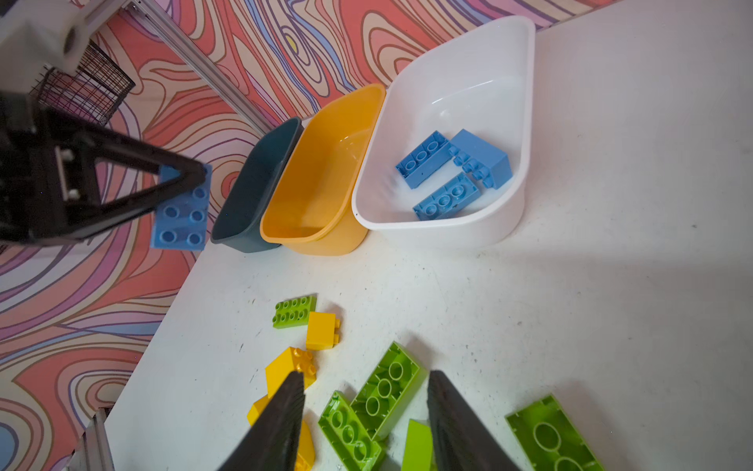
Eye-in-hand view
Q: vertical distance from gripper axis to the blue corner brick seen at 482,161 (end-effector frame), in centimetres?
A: 3.4 up
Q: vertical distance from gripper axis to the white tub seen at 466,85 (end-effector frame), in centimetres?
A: 9.5 up
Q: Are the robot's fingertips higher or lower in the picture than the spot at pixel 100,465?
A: higher
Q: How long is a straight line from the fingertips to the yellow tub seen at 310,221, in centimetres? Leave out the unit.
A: 34.6
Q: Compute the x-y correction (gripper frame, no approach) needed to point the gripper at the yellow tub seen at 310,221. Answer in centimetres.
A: 7.8 left and 8.6 down
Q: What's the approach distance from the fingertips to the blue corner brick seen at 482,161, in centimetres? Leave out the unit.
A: 18.7
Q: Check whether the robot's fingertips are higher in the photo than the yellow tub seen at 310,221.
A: no
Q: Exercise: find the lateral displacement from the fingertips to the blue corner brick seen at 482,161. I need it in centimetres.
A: 11.7 right
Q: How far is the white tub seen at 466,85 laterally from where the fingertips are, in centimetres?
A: 14.3 right
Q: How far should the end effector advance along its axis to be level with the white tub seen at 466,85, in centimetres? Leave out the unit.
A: 32.7
